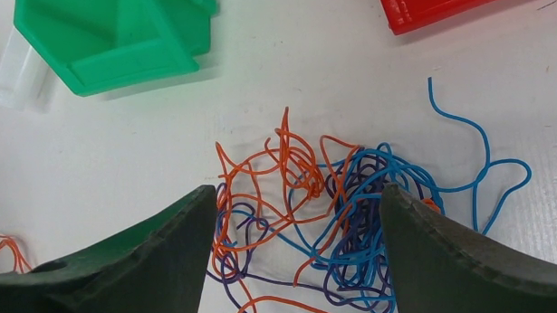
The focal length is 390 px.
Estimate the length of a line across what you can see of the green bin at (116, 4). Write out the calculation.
True size ≈ 13.8 cm
Opposite edges: (15, 10), (216, 10)
Size in the image = 216 - 15 = 201 px
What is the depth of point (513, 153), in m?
0.207
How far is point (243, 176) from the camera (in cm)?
27.4
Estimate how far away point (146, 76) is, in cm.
27.9
